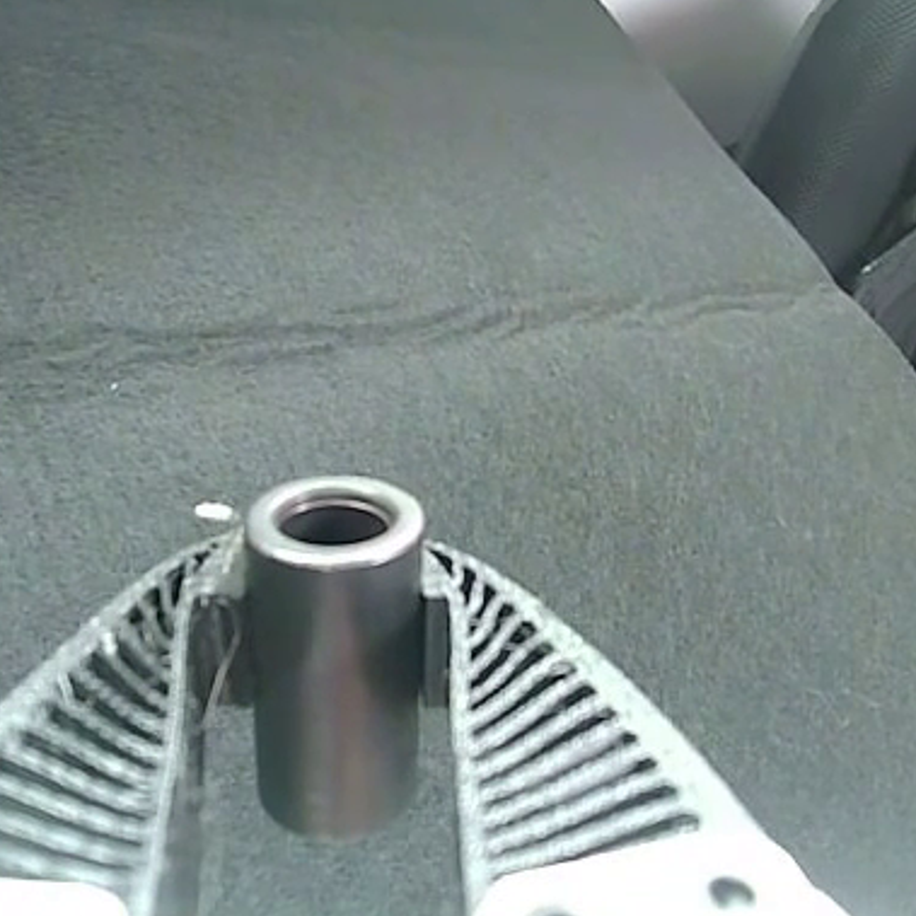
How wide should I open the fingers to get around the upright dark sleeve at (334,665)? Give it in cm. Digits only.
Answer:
2.0
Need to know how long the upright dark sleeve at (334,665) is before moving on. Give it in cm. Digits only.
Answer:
4.1
